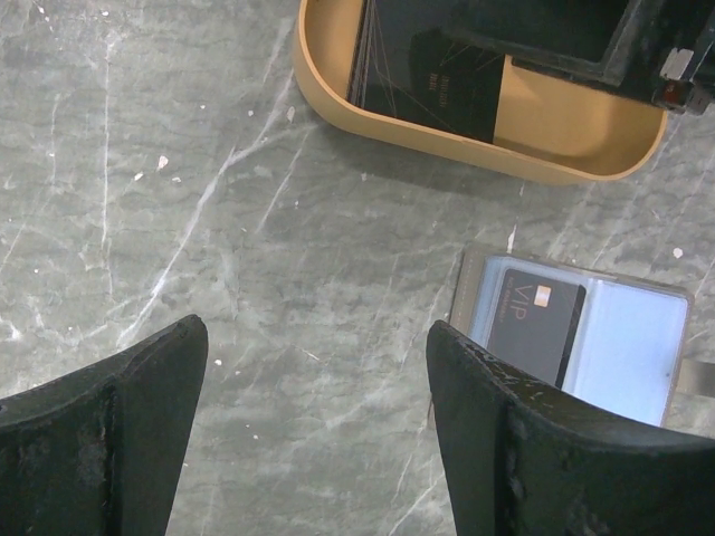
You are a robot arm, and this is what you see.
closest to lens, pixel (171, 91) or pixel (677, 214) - pixel (171, 91)
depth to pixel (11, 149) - 0.210 m
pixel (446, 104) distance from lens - 0.233 m
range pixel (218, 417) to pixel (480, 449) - 0.180 m
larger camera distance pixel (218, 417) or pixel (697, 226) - pixel (697, 226)
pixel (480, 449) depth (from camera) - 0.095 m
